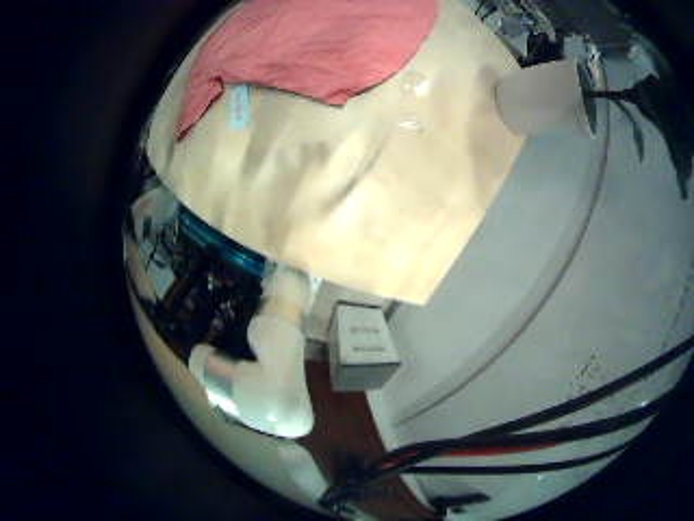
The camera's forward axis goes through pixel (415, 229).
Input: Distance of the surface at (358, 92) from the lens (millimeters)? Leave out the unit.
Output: 207
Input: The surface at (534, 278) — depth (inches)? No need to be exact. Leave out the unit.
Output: 24
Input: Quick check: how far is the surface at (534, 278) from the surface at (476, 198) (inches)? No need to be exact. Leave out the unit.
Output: 20
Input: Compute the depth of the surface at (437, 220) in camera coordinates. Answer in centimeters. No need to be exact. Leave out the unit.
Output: 36
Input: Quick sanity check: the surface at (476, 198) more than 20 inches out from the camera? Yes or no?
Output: No
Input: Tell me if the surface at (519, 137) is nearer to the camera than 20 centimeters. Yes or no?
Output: No
